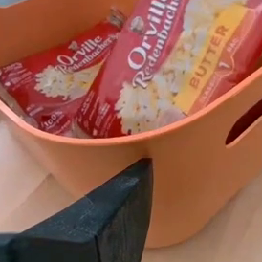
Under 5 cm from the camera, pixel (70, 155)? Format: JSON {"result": false}
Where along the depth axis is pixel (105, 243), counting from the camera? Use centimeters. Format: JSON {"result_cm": 6.4}
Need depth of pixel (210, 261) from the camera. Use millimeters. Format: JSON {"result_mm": 185}
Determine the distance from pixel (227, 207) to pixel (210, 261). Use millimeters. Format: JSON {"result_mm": 39}
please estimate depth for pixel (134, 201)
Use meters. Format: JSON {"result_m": 0.082}
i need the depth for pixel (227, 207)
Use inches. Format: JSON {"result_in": 8.2}
